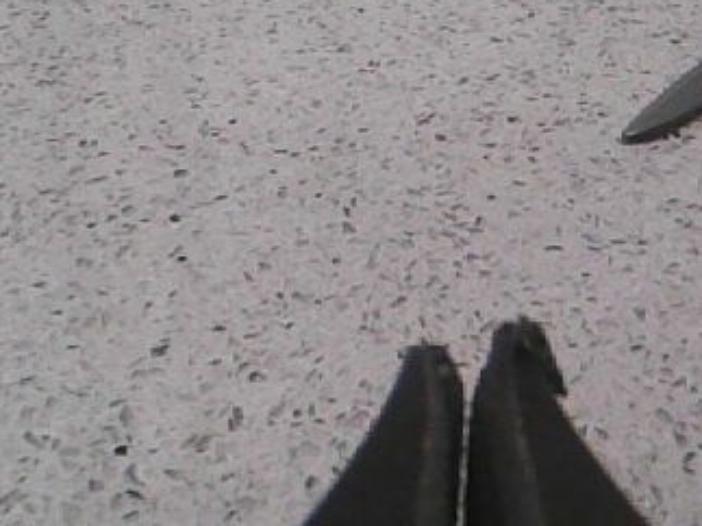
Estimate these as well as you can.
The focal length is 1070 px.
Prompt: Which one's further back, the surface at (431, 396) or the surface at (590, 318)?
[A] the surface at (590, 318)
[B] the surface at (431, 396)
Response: [A] the surface at (590, 318)

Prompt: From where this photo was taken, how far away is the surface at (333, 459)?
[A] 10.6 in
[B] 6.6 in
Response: [B] 6.6 in

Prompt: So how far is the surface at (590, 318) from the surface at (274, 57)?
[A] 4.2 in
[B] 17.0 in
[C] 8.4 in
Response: [A] 4.2 in

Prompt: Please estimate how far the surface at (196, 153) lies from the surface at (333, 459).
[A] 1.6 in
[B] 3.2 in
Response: [B] 3.2 in

